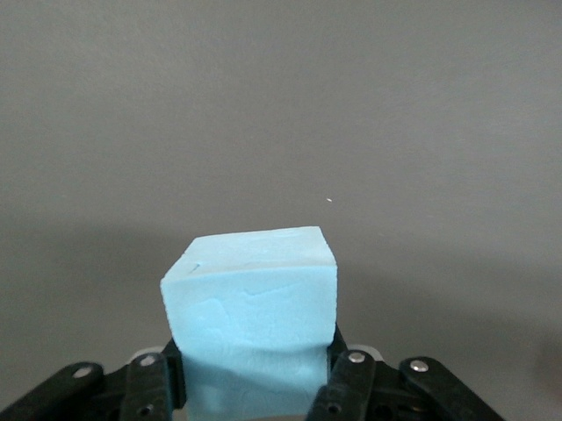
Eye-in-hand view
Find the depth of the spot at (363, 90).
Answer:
32.0 cm.
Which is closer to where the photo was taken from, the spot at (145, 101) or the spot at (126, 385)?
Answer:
The spot at (126, 385).
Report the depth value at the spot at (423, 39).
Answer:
31.5 cm.
